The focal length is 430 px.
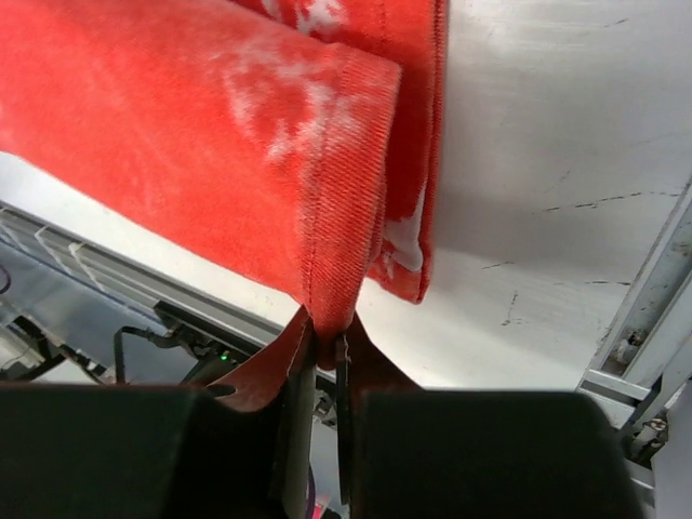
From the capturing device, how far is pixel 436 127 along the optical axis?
0.393ft

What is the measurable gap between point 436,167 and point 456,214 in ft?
0.067

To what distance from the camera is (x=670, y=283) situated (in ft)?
0.459

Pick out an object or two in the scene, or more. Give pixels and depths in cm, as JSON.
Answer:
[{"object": "white table", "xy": [562, 162], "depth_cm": 11.1}]

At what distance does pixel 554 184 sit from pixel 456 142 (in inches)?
1.16

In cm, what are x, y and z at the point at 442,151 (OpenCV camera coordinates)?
(2.9, -3.4, 12.8)

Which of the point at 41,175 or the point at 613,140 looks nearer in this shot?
the point at 613,140

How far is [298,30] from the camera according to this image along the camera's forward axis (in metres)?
0.123

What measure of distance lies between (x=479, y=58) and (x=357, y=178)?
0.043 metres

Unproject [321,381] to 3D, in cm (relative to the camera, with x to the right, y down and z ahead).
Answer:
(-1.9, 8.7, 32.0)

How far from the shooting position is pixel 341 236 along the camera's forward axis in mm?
112

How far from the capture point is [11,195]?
0.404 meters

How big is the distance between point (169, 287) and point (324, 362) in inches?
10.27

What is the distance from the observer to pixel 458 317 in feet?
0.585

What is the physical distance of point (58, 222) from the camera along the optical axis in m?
0.383

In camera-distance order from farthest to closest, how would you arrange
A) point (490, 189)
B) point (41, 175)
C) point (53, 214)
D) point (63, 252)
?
point (63, 252)
point (53, 214)
point (41, 175)
point (490, 189)

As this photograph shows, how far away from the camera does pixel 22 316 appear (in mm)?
1141

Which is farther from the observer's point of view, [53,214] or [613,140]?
[53,214]
